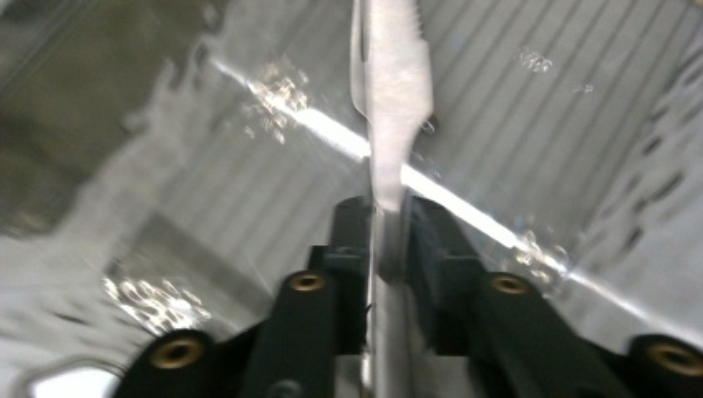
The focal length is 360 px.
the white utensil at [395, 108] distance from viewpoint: 4.5 inches
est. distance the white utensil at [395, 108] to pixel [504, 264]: 3.0 inches
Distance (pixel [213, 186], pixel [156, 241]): 1.2 inches
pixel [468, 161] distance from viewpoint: 5.8 inches
